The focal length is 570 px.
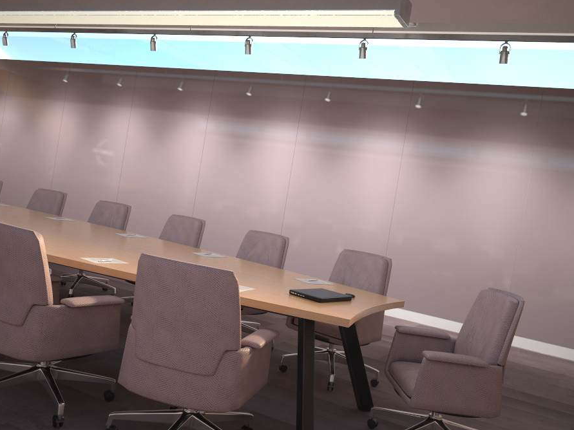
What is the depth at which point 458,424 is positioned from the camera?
3258 millimetres

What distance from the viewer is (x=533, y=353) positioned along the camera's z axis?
6.37m

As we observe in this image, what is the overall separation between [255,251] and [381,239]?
2.75 m

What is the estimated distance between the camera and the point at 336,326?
4.14m

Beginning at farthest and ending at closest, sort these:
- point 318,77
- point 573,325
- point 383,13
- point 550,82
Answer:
point 318,77 → point 550,82 → point 573,325 → point 383,13

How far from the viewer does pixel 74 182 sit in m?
9.95

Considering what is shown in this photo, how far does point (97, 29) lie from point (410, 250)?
17.4 feet

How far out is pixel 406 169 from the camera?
7.28 m

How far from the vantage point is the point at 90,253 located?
11.9 feet

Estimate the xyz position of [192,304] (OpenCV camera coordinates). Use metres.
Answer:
(-0.40, 0.38, 2.46)

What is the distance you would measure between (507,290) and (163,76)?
6.07 meters

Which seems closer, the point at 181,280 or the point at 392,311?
the point at 181,280

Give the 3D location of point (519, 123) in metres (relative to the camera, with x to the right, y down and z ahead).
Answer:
(2.75, -1.08, 6.68)

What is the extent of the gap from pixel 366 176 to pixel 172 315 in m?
5.34

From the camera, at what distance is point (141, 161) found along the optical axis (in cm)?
928

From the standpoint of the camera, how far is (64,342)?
2866mm

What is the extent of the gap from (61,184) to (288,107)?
4.54m

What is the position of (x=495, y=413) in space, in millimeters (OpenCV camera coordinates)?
(1089, 1037, 2976)

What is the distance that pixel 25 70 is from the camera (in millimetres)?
10656

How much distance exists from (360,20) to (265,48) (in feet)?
18.3

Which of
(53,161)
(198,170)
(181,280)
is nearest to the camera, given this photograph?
(181,280)

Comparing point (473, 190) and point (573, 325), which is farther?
point (473, 190)

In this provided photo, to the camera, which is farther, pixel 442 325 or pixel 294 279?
pixel 442 325
